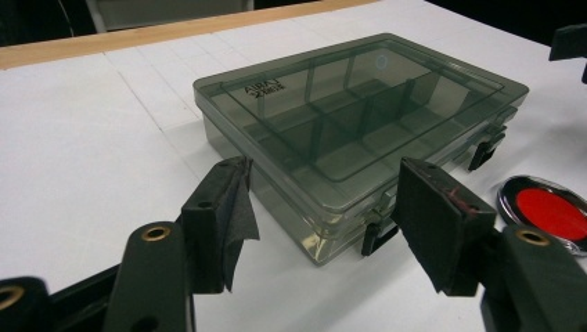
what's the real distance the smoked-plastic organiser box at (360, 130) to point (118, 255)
0.175 metres
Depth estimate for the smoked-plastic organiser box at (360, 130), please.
0.227 metres
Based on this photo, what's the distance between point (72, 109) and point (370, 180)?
0.237 metres
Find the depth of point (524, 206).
0.190 metres
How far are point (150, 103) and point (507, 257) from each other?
0.260 metres
